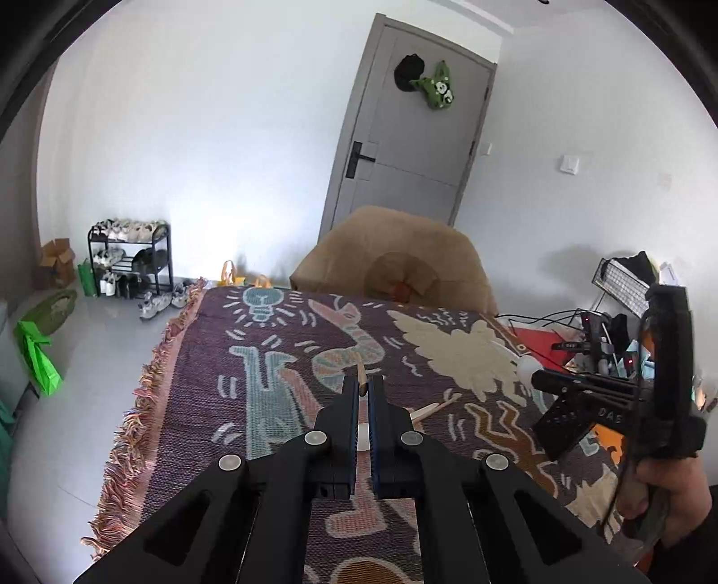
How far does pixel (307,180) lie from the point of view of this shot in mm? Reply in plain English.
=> That's 1494 millimeters.
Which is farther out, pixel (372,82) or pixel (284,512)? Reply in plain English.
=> That would be pixel (372,82).
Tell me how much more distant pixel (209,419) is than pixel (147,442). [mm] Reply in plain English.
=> Pixel (209,419) sits 59 millimeters further back.
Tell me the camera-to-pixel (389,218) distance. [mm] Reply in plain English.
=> Depth: 750 millimeters.
